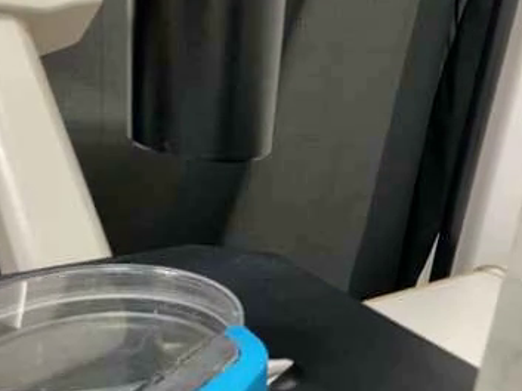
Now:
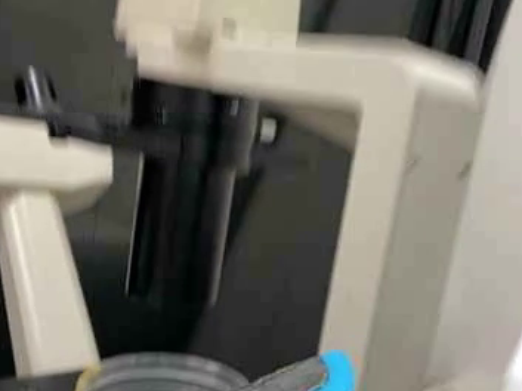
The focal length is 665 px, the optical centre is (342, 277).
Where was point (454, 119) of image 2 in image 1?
out of view
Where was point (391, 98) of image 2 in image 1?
out of view
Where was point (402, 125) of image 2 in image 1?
out of view
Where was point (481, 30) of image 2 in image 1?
out of view
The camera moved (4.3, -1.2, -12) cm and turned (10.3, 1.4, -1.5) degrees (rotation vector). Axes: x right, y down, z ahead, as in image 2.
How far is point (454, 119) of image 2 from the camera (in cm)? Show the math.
Same point in image 1: out of view, so can't triangulate
Estimated depth ≈ 23.3 cm
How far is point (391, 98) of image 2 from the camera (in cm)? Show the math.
Same point in image 1: out of view, so can't triangulate
Estimated depth ≈ 22.2 cm
